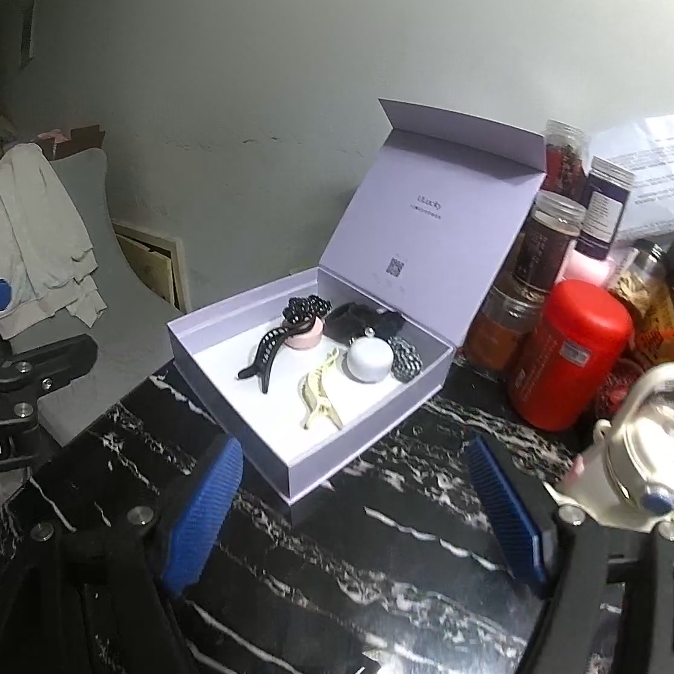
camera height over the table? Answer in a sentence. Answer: The lens's height over the table is 296 mm.
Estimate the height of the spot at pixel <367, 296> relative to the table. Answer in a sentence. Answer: Measured up from the table, the spot at pixel <367, 296> is at 57 mm.
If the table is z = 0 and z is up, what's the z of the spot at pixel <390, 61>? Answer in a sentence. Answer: Measured up from the table, the spot at pixel <390, 61> is at 358 mm.
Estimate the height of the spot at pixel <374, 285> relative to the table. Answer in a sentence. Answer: Relative to the table, the height of the spot at pixel <374, 285> is 72 mm.
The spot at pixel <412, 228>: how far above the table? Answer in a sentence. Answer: Relative to the table, the height of the spot at pixel <412, 228> is 144 mm.
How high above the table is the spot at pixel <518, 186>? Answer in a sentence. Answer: Measured up from the table, the spot at pixel <518, 186> is at 227 mm.
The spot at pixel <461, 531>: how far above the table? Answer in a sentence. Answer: The spot at pixel <461, 531> is 0 mm above the table.
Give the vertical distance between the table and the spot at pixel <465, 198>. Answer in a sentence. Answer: The spot at pixel <465, 198> is 195 mm above the table.
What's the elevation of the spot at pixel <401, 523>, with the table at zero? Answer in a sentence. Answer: Relative to the table, the height of the spot at pixel <401, 523> is 0 mm.
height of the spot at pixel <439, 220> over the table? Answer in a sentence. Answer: The spot at pixel <439, 220> is 162 mm above the table.
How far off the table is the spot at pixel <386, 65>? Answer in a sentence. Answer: Measured up from the table, the spot at pixel <386, 65> is at 350 mm.
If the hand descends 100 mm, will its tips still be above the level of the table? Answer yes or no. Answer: Yes.
